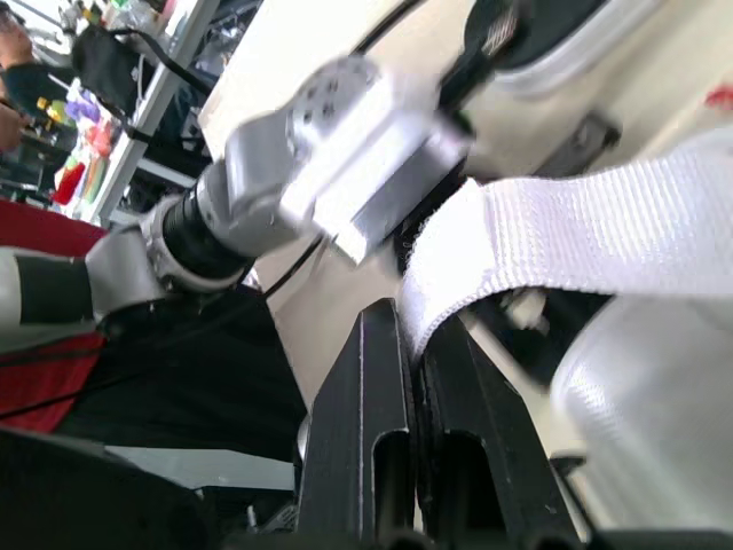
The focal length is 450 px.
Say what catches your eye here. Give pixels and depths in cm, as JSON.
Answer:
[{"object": "coarse-weave strap", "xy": [594, 229], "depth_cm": 7.5}]

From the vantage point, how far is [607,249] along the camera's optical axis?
0.07 m

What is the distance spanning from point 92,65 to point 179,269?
135.9 cm

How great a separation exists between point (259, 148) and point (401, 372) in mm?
170

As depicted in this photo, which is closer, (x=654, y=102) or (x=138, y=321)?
(x=654, y=102)

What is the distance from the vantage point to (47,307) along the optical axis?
0.27 m

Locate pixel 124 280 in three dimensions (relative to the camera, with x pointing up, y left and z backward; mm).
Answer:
(-1, 153, -278)

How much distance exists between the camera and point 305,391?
0.29 m

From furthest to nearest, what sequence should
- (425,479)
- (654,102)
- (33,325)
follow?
(33,325)
(654,102)
(425,479)

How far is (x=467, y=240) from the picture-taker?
7.6 centimetres

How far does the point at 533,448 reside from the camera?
0.06m

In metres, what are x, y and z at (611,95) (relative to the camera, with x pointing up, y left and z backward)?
(0.082, -0.108, -0.197)

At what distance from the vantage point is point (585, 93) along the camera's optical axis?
0.21 meters

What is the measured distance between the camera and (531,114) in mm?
226

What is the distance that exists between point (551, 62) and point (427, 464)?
20.4 cm

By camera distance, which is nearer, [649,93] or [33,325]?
[649,93]

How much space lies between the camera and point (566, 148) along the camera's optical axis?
0.14 m

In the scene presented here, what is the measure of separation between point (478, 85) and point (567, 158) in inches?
1.46
